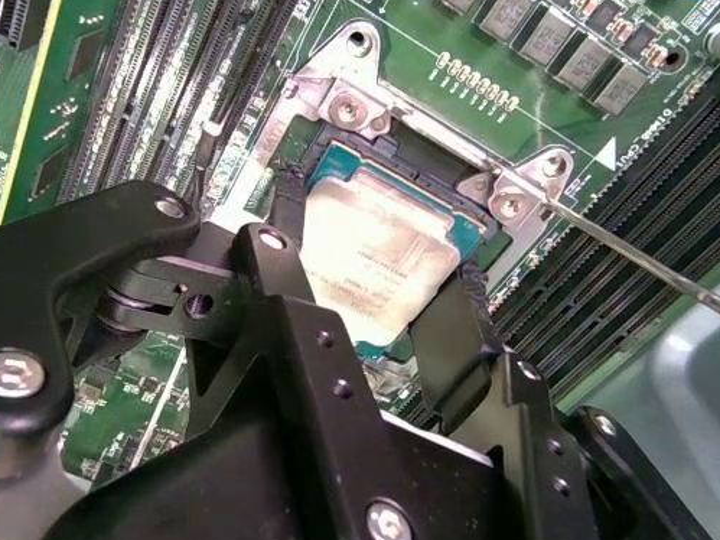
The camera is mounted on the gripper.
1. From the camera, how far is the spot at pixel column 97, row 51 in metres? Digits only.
0.121
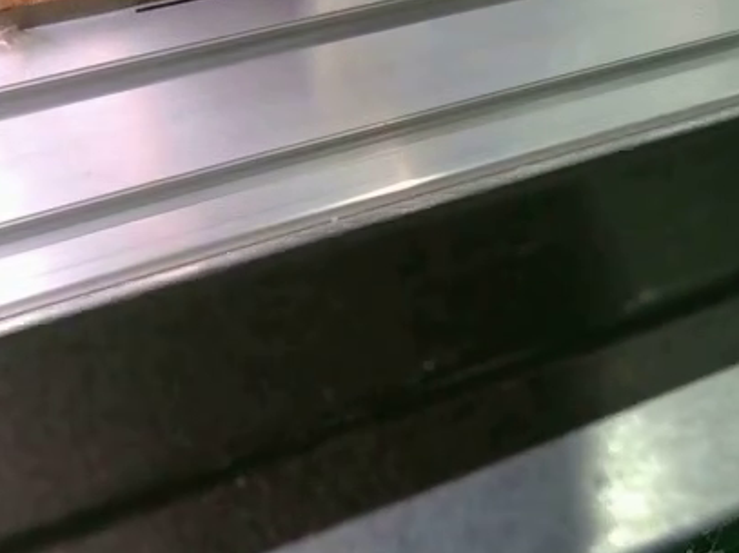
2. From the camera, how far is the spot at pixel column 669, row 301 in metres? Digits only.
0.035
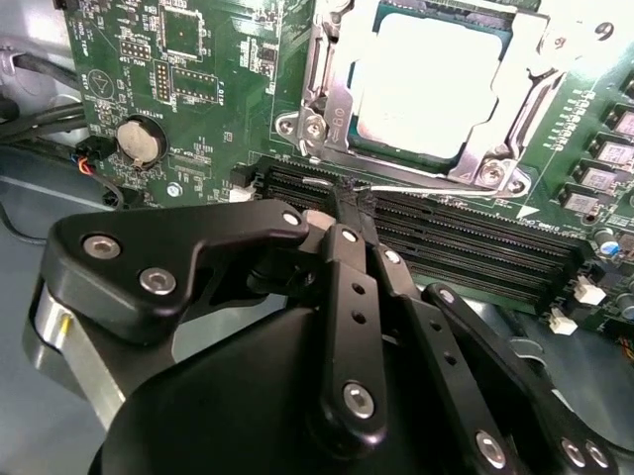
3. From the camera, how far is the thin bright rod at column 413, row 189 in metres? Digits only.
0.161
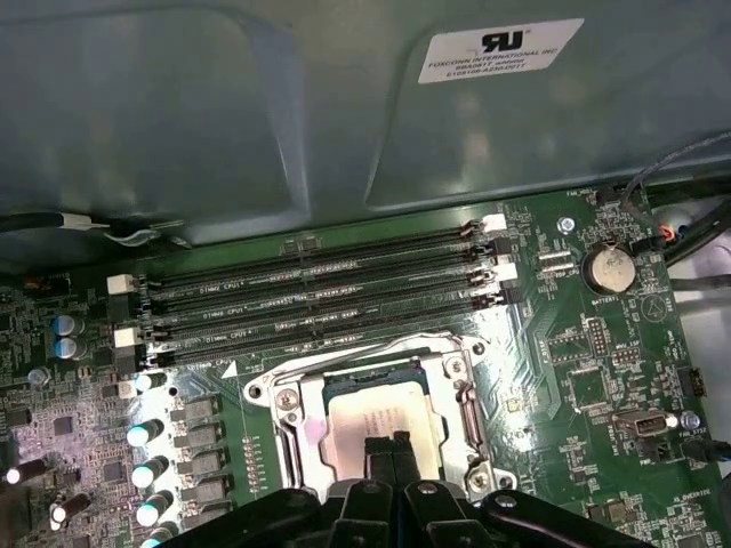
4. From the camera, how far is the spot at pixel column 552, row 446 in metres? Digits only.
0.190
